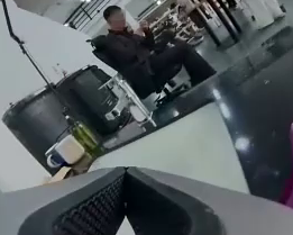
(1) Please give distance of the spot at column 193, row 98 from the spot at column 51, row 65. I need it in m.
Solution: 2.452 m
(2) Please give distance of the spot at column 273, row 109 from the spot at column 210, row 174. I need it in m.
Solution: 0.135 m
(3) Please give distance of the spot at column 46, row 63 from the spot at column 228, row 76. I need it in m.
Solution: 2.536 m
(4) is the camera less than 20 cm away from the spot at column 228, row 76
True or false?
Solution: false
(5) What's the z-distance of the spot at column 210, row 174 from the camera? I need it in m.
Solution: 0.238 m
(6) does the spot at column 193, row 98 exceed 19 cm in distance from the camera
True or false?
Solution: true
